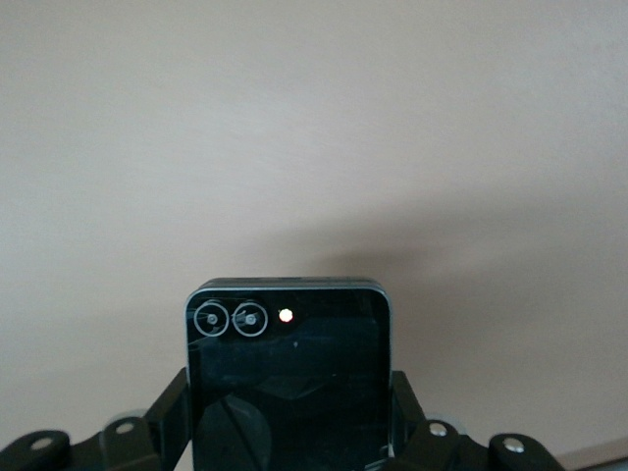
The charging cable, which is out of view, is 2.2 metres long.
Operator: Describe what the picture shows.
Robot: A dark smartphone with two camera lenses and a lit flash is held between black gripper fingers in front of a plain, pale surface.
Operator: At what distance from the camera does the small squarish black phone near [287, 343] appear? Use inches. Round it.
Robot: 5
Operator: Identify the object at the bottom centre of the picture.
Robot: It is a dark smartphone with its back facing the camera.
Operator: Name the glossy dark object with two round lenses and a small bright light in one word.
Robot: Smartphone
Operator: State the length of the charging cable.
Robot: The charging cable is 2.2 metres long.
